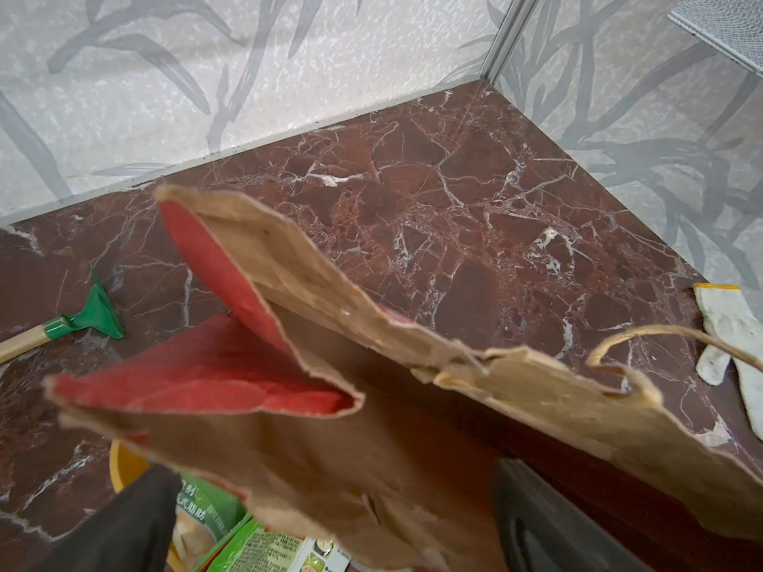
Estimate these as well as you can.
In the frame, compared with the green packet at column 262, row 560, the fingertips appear higher.
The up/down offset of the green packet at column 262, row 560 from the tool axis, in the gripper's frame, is 14.3 cm down.
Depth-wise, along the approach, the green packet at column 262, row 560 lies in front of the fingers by 5.0 cm.
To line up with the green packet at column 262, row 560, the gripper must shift left.
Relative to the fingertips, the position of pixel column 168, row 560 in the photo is lower.
